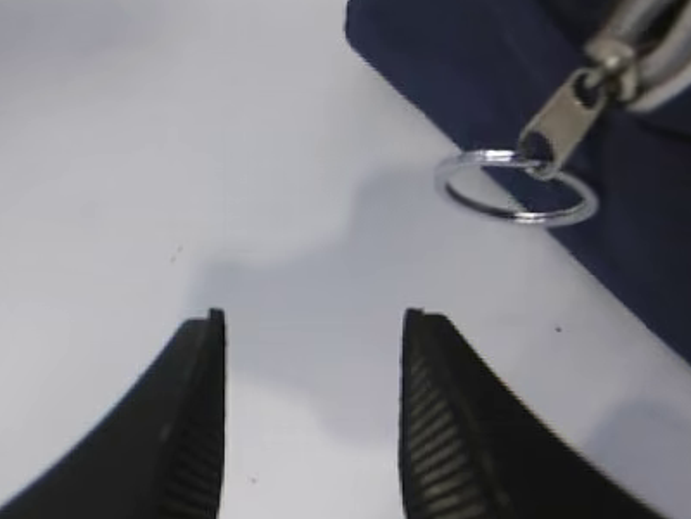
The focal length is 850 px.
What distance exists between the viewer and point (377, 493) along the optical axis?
0.20 meters

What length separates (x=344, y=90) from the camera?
23.1 centimetres

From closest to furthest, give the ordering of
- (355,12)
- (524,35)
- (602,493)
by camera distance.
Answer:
(602,493) → (524,35) → (355,12)

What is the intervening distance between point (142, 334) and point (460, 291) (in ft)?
0.27

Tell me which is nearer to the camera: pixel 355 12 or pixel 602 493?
pixel 602 493

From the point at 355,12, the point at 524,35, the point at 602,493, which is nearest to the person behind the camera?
the point at 602,493

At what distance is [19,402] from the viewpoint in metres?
0.21

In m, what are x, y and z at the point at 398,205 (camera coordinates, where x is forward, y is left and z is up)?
(0.227, -0.014, 0.015)

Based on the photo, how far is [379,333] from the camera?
216 millimetres

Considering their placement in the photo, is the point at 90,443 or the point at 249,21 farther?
the point at 249,21

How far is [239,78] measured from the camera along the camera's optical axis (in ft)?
0.75

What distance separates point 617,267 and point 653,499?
61 millimetres

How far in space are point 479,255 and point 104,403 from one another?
0.333ft

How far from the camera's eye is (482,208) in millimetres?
227

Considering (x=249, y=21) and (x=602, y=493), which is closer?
(x=602, y=493)

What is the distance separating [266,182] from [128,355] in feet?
0.18

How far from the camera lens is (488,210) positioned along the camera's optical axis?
0.23 meters

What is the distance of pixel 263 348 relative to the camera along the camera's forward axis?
214mm

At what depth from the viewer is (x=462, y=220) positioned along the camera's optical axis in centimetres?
22.7

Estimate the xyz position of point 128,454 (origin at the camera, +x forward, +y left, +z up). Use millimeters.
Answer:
(83, 21, -19)

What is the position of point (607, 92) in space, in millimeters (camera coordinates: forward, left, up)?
(123, -38, 24)

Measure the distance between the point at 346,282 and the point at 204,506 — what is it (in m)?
0.12
